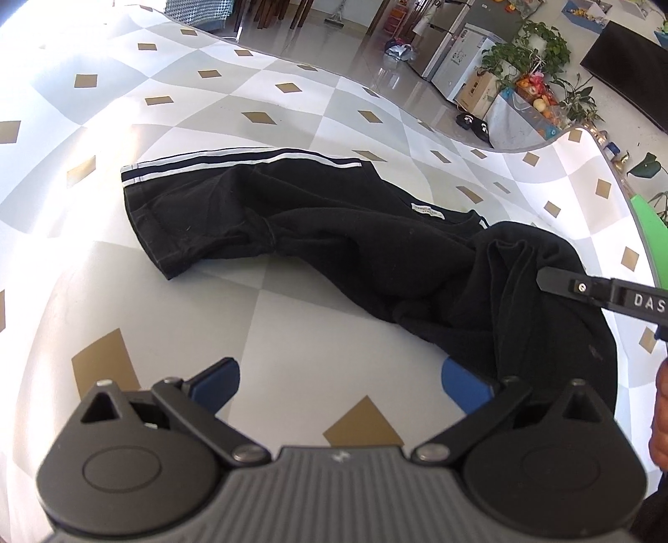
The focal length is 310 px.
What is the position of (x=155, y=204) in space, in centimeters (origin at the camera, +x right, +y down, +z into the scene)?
(-15.1, -6.8, 21.5)

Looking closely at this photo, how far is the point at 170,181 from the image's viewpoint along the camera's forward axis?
0.237m

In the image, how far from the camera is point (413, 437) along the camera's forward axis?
193 mm

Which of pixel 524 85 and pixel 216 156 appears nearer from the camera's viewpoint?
pixel 216 156

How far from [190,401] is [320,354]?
0.441ft

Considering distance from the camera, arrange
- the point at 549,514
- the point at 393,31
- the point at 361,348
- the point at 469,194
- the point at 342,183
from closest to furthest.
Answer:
the point at 549,514 → the point at 361,348 → the point at 342,183 → the point at 469,194 → the point at 393,31

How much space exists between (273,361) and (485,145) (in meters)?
2.062

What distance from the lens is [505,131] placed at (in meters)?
1.620

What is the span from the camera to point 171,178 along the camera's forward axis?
0.239m

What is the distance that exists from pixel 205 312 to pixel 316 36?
3.101 metres

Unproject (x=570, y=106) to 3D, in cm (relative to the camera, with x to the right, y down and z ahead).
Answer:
(145.3, -115.4, 131.1)

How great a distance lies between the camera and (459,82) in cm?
192.3

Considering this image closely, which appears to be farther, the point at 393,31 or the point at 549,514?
the point at 393,31

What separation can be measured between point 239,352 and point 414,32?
3.952 m

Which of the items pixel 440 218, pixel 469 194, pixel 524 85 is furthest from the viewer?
pixel 524 85

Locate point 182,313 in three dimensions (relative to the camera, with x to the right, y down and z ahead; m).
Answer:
(-0.105, 0.016, 0.187)

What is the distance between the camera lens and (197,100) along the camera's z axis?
380 millimetres

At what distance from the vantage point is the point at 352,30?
3.171 metres

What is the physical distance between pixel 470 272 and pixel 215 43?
0.794m

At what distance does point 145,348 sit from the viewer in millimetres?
163

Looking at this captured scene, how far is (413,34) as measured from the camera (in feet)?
8.652

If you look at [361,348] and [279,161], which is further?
[279,161]

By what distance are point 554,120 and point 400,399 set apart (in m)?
2.063
